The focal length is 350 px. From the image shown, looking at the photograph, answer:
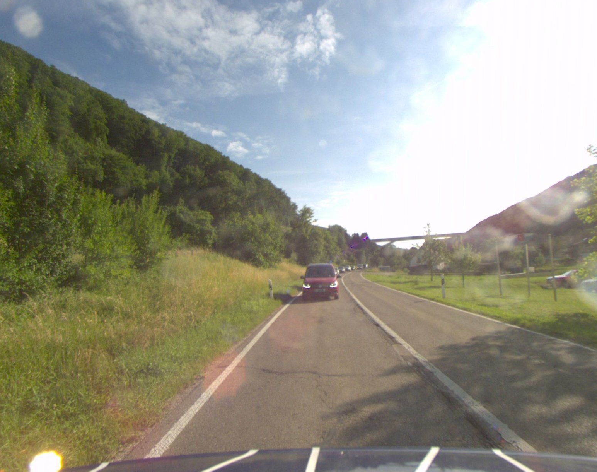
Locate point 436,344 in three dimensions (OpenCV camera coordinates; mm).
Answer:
(2846, 2233, 6900)

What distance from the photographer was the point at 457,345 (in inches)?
264

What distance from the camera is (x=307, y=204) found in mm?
78822

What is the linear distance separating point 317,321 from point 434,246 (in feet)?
105

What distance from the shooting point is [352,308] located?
1340cm

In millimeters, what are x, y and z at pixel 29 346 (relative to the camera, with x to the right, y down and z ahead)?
(-3605, 1505, 4809)

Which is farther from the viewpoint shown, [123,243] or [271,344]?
[123,243]

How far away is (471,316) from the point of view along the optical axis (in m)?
10.5

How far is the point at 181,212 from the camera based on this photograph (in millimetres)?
52439

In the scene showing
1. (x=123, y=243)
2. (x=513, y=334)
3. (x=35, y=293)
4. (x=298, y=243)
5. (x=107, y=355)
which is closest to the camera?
(x=107, y=355)

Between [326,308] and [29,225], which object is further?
[326,308]

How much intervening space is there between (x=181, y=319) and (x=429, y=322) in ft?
22.0

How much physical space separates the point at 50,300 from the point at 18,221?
86.3 inches

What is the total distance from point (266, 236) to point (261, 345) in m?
28.8

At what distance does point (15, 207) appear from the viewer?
9.64m

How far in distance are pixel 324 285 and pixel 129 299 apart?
8218 millimetres

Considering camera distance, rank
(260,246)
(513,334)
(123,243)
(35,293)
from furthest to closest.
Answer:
(260,246) → (123,243) → (35,293) → (513,334)

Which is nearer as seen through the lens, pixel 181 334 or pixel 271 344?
pixel 271 344

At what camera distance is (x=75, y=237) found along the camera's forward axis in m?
9.30

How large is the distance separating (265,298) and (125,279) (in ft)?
18.8

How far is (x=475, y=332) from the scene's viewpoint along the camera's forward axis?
7.96m

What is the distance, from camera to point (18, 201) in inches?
348

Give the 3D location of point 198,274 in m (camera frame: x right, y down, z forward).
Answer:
(-5.23, 2.14, 18.89)
